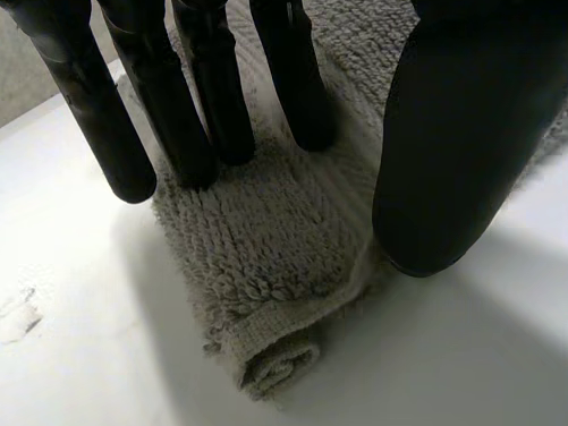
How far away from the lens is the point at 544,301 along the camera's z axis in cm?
22.4

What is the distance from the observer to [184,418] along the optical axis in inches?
9.38

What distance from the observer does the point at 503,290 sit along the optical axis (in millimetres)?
232

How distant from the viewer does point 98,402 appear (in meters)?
0.255

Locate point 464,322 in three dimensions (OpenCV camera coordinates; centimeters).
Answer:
(9.3, 5.7, 23.2)

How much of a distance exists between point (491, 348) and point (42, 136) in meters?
0.465

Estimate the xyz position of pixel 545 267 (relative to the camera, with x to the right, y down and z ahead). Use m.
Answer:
(0.136, 0.029, 0.233)

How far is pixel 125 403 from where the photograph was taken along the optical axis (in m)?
0.251

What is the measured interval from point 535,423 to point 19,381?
0.952 ft

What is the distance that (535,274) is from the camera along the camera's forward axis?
0.233 meters

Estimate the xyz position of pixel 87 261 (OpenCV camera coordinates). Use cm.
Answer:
(-14.5, 3.6, 32.5)

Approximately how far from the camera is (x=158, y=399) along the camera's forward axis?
24.8cm

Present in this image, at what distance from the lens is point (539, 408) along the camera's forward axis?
7.97 inches

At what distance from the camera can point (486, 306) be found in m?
0.230

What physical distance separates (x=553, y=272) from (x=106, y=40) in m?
0.653
